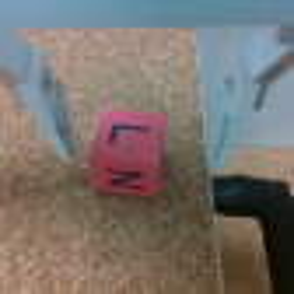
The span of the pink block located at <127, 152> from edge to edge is 3 centimeters.
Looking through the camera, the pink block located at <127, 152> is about 18 centimeters away.
